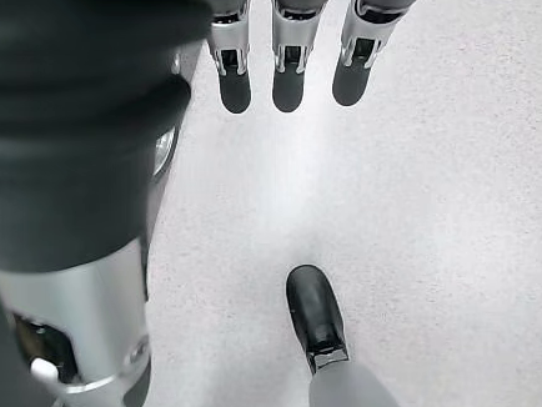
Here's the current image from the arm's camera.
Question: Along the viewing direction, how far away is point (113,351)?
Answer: 8.4 centimeters

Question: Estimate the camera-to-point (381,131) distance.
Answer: 60.2 centimeters

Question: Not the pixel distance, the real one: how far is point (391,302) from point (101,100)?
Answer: 57.1 centimeters

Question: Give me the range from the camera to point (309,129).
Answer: 60.9 centimeters

